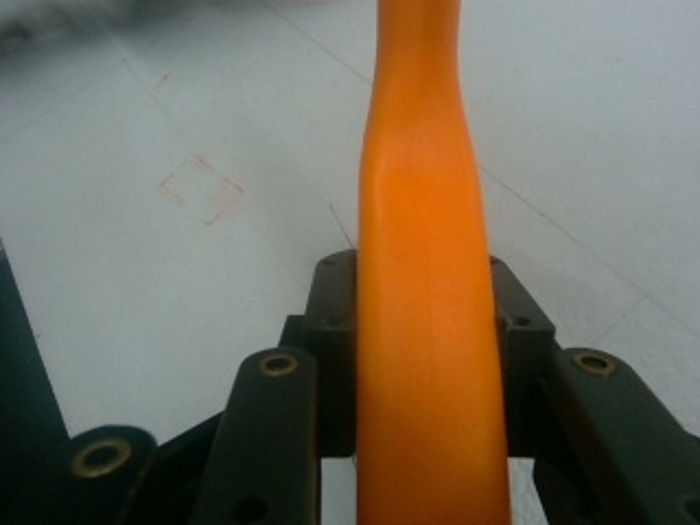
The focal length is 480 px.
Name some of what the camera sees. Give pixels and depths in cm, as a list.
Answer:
- handle (427,274): 7.9 cm

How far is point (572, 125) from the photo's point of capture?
0.20 m

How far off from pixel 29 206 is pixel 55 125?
59 millimetres

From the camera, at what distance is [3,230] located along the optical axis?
0.25 m

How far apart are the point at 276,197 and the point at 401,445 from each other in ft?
0.55

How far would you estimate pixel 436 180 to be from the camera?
3.35 inches

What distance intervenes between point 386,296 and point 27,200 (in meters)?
0.26

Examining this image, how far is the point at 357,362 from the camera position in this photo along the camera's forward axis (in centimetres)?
7.9

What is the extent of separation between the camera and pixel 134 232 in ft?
0.76

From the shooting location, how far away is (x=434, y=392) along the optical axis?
7.2 centimetres

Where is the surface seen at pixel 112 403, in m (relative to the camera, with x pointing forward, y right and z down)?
(0.193, -0.095, 0.057)

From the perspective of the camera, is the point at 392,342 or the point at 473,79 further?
the point at 473,79

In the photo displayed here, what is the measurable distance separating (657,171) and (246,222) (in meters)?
0.17

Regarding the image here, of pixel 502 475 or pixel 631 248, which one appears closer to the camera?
pixel 502 475

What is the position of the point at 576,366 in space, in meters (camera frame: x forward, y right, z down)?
(0.070, 0.034, 0.016)

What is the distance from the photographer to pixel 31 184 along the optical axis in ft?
0.88

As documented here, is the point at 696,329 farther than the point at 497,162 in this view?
No

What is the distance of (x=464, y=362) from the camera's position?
74 millimetres
